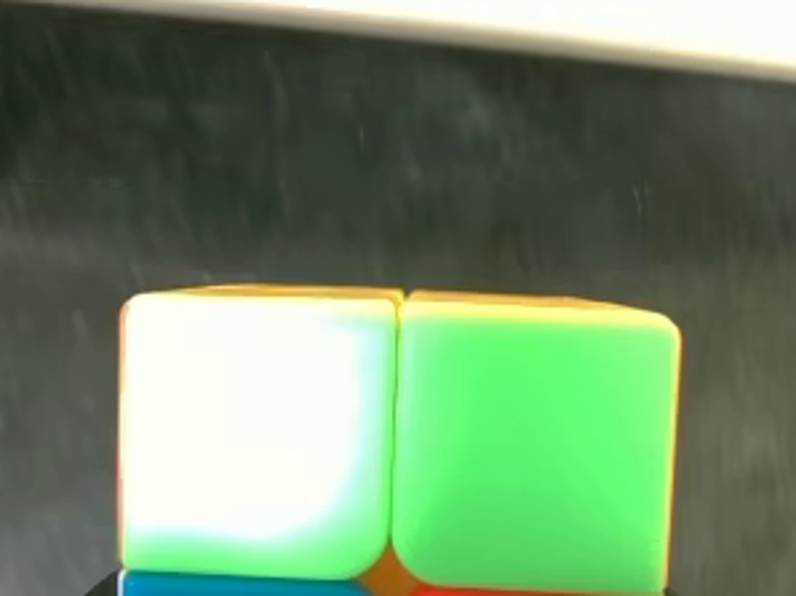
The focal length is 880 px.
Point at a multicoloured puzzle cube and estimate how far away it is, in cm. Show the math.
Pixel: (396, 453)
Edges: (121, 542), (666, 542)
Apparent size = 666 - 121 = 545 px
True size: about 4.8 cm
Depth = focal length * true size / apparent size = 880 * 4.8 / 545 = 7.8 cm
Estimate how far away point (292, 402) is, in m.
0.077
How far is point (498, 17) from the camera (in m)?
0.177
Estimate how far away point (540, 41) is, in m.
0.185
